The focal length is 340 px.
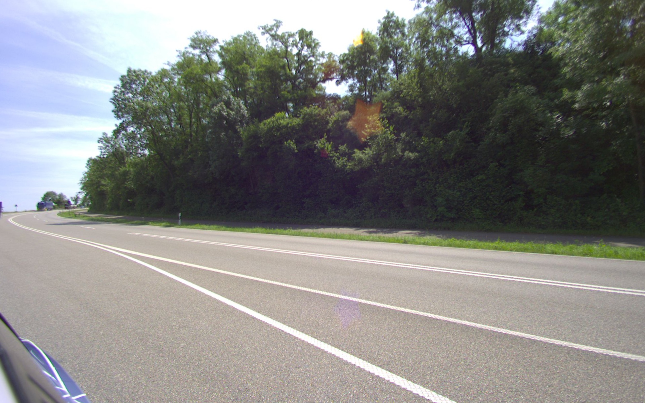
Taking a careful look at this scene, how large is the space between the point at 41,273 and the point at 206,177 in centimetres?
2790

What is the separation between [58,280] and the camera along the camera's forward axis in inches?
295

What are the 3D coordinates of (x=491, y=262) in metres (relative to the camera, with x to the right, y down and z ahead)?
(4.55, 1.58, 8.75)

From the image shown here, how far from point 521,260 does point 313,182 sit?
19.3 meters

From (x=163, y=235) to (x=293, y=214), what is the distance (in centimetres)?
995

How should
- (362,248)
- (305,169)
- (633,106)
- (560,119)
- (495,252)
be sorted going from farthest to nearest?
1. (305,169)
2. (560,119)
3. (633,106)
4. (362,248)
5. (495,252)

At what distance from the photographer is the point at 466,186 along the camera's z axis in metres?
18.7

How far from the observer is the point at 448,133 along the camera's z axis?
2153cm

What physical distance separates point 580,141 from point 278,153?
61.6 feet

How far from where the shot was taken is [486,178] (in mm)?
18018

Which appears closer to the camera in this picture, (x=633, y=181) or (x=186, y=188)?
(x=633, y=181)

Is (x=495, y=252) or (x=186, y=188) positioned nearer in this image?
(x=495, y=252)

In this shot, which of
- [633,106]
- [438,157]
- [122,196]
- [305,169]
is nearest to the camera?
[633,106]

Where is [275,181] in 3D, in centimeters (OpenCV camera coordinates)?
(-368, -157, 2942)

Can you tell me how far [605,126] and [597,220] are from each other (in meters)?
4.69

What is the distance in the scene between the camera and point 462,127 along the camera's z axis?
20.5m

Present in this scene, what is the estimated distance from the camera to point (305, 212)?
26.2 m

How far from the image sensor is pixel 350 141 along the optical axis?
27.1 m

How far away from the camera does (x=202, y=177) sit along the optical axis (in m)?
35.8

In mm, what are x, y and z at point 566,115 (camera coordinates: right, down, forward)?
(14391, -4763, 19403)

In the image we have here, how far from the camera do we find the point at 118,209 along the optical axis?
65.7 metres

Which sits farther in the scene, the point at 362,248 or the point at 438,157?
the point at 438,157

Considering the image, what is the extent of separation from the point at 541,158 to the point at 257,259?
14888mm
